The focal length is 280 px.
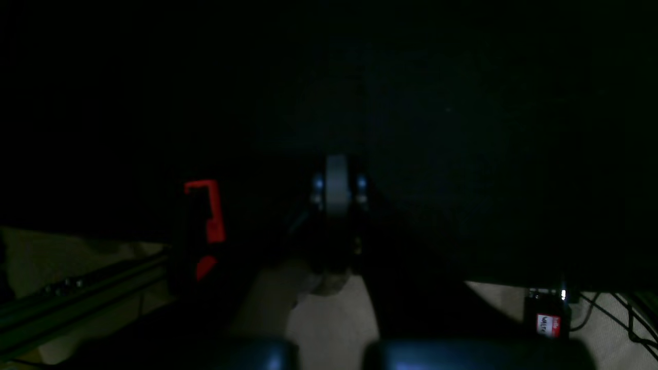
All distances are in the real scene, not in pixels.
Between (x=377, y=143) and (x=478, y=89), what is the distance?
0.07 m

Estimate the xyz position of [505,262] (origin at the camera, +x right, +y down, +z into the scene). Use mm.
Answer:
(104, 45, 168)

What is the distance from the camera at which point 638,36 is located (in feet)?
0.44

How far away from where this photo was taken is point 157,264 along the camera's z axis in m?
0.55

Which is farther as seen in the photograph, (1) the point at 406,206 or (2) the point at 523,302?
(2) the point at 523,302

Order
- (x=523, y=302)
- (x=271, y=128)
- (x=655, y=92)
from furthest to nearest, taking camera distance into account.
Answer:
1. (x=523, y=302)
2. (x=271, y=128)
3. (x=655, y=92)

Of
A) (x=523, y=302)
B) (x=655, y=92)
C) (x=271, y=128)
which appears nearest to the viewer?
(x=655, y=92)

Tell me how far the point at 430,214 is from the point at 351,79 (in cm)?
10.5

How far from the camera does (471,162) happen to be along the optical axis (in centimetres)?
16.9

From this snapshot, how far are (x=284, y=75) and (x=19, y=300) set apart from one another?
1.686ft

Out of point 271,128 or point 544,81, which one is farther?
point 271,128

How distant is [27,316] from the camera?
37.3cm

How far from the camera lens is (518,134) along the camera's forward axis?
6.23 inches

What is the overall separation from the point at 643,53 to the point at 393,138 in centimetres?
12.9

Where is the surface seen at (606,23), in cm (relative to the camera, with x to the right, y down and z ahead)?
(13.8, -8.3, 13.8)

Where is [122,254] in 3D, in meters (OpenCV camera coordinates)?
(-0.949, 0.298, 1.244)

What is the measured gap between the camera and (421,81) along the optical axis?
0.573 ft

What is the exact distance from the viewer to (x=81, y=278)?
0.44m

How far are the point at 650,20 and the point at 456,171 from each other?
0.11 meters

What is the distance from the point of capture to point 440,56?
0.555 feet

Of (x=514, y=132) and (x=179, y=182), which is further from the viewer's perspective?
(x=179, y=182)

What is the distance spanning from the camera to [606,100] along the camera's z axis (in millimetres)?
142

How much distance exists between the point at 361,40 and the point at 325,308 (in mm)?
1107
